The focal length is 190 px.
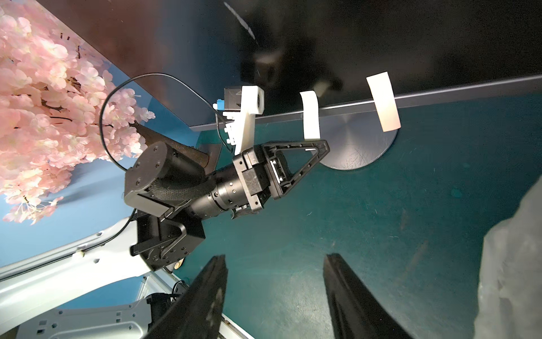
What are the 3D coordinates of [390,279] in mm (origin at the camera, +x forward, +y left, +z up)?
(315, -199, -184)

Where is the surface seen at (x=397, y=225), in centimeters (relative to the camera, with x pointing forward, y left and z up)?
(33.4, -22.2, -10.6)

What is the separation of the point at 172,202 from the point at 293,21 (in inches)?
8.97

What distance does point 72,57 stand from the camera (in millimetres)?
363

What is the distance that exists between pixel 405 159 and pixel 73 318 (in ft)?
2.196

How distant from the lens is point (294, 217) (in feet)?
1.473

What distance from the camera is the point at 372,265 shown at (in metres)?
0.335

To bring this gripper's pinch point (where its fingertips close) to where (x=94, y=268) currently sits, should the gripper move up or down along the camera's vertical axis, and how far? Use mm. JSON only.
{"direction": "down", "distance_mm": 82}

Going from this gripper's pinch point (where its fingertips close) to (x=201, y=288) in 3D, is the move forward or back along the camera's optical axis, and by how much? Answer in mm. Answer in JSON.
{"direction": "back", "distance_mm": 22}

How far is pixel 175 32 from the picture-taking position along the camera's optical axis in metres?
0.232

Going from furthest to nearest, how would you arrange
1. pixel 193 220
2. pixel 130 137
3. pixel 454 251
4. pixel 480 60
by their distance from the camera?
pixel 130 137 → pixel 454 251 → pixel 193 220 → pixel 480 60

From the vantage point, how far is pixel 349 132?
429 mm

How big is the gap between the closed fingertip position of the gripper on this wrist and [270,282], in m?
0.396

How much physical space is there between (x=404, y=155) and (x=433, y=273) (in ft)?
0.608

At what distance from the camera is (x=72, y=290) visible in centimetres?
25.8

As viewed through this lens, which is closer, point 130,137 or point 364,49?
point 364,49

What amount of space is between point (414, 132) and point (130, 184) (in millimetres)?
468

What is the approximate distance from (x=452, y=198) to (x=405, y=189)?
0.206 ft

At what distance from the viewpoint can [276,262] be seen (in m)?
0.440

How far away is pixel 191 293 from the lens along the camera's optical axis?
7.0cm

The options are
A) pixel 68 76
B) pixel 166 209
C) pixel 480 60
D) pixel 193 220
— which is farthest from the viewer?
pixel 68 76

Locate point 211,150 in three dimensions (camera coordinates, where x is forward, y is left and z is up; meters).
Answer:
(0.722, 0.225, 0.036)

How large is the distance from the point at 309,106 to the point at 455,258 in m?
0.302

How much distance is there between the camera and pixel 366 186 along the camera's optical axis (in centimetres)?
38.3

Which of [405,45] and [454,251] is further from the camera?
[454,251]

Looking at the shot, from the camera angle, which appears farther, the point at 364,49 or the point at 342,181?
the point at 342,181

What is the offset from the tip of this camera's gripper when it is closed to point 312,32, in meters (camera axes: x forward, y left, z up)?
(0.086, -0.039, 0.164)
